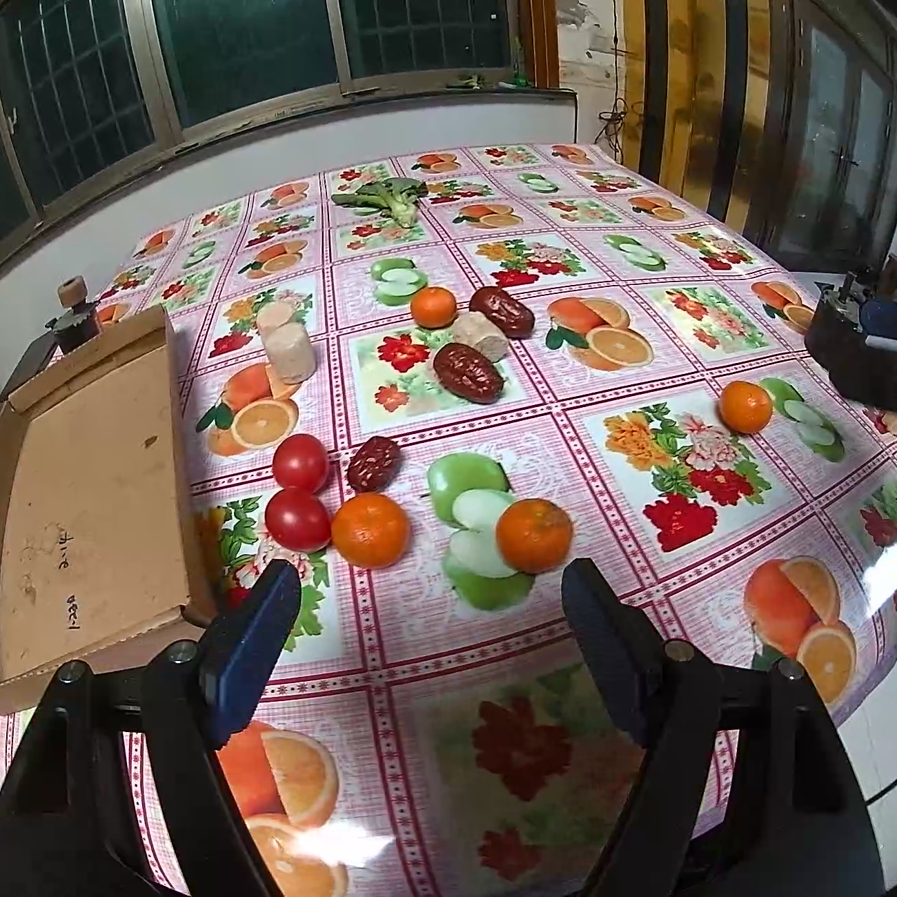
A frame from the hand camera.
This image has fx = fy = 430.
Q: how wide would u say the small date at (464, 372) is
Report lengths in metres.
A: I'd put it at 0.028 metres.
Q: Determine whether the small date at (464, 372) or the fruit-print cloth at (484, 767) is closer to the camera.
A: The fruit-print cloth.
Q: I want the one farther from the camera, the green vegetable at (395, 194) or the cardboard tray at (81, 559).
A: The green vegetable is further away.
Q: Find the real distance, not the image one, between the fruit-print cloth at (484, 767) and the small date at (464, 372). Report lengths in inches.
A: That's roughly 7.8 inches.
